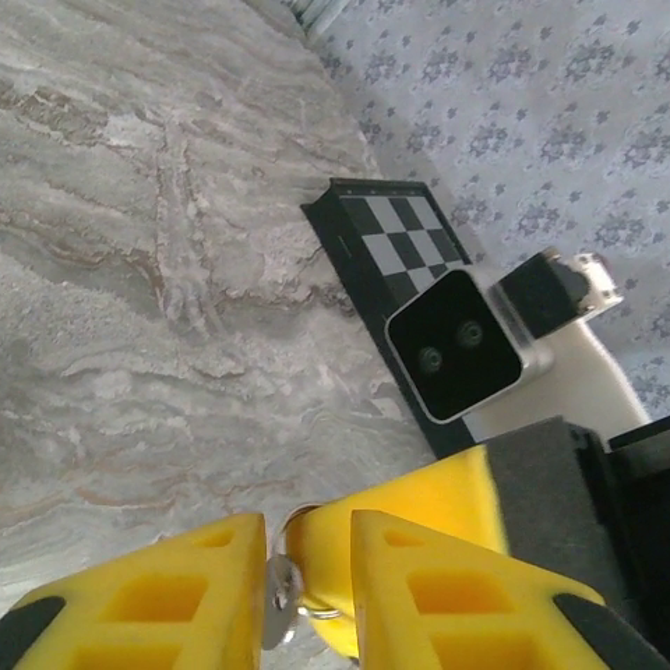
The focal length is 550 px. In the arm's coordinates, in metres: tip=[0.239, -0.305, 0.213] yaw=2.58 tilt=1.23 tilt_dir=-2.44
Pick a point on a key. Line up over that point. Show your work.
Key: pixel (281, 593)
Spot straight below the gripper: (270, 555)
Error right in the picture ≈ 0.005 m
Error up in the picture ≈ -0.005 m
Picture right, in the arm's axes = (cos(yaw), sin(yaw)) = (cos(2.58), sin(2.58)) = (-0.846, 0.533)
Picture up, in the arm's axes = (-sin(yaw), cos(yaw)) = (-0.533, -0.846)
Move = error right * picture right + error up * picture up = 0.005 * (-0.846, 0.533) + (-0.005) * (-0.533, -0.846) = (-0.002, 0.007) m
New position = tip + move = (0.239, -0.305) + (-0.002, 0.007) = (0.237, -0.298) m
Length of the move = sqrt((-0.002)^2 + 0.007^2) = 0.007 m
Lined up before moving (within 0.02 m)? 0.007 < 0.02, so yes
